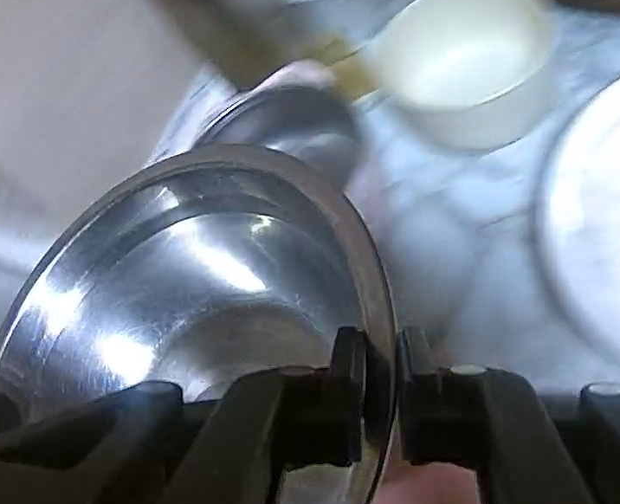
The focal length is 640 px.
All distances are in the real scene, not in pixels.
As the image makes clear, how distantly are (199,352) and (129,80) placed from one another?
0.244 m

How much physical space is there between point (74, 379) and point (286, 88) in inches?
9.14

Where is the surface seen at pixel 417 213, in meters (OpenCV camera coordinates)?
(0.064, -0.023, 0.382)

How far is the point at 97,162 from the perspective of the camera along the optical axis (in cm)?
38.3

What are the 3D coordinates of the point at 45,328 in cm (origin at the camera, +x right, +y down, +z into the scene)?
(-9.2, 2.8, 21.1)

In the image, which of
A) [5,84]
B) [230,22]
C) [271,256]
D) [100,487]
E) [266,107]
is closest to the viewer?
[100,487]

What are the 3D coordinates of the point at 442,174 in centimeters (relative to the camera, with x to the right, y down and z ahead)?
(8.1, -4.7, 38.9)

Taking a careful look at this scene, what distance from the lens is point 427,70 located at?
0.434 meters

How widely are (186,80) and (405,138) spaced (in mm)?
157

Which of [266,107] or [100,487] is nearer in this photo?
[100,487]

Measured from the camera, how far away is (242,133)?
40.3cm

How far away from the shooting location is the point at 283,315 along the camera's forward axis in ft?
0.658

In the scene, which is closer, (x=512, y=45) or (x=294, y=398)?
(x=294, y=398)

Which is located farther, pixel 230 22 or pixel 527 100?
pixel 230 22

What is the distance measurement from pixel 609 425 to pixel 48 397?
0.188 meters

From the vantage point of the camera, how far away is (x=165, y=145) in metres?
0.423

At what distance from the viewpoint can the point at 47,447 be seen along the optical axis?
79mm

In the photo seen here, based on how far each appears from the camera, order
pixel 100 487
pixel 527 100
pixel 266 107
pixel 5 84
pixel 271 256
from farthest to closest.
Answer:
pixel 266 107, pixel 527 100, pixel 5 84, pixel 271 256, pixel 100 487

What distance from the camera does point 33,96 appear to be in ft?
1.103

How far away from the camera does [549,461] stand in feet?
0.229

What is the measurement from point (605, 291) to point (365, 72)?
0.242 meters

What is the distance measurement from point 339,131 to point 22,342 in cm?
21.6

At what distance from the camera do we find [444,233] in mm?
367
